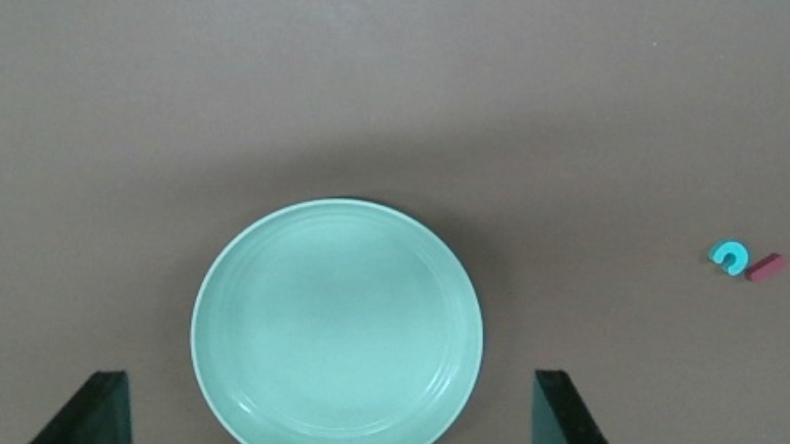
Input: how far to the green plate located at [337, 327] from the fingertips
Output: About 0.326 meters
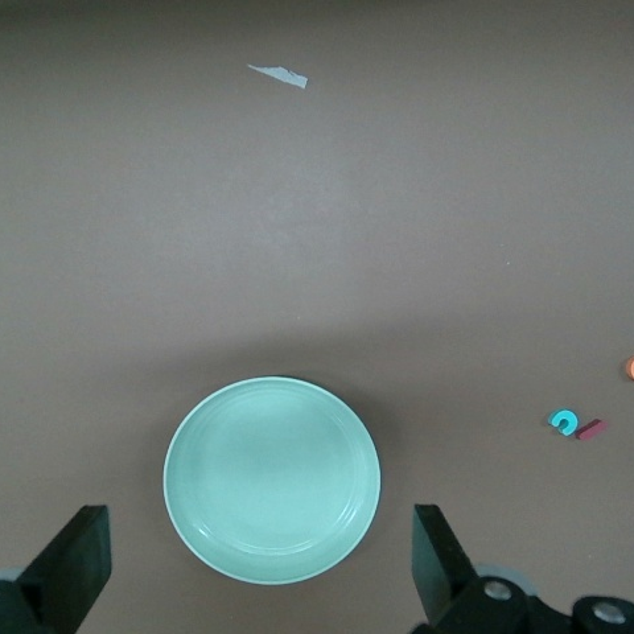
Input: how far to the green plate located at [271, 465] from the fingertips
Output: About 0.329 meters
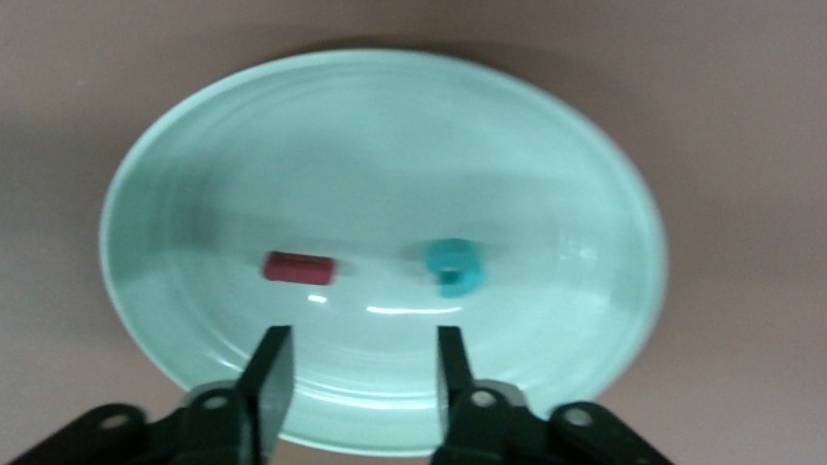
Input: how far to the green plate located at [363, 156] from the fingertips
Output: About 0.064 meters
